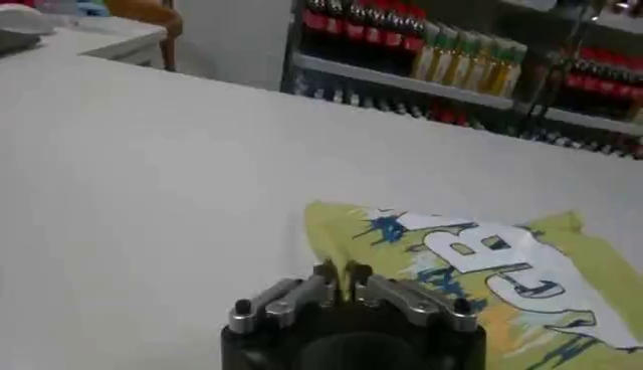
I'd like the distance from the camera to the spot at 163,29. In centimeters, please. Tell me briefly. The spot at 163,29 appears at a camera distance of 81.2 centimeters.
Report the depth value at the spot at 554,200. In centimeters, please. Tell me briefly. Along the camera's viewing axis, the spot at 554,200 is 41.5 centimeters out.
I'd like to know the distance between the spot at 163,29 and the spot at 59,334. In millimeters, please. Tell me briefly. From the spot at 163,29 to the spot at 59,334 it is 841 millimeters.
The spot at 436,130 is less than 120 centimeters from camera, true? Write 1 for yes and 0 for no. 1
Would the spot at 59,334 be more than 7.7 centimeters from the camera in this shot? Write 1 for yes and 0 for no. 1
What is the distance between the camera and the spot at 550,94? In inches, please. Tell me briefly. Relative to the camera, the spot at 550,94 sits at a depth of 47.7 inches.
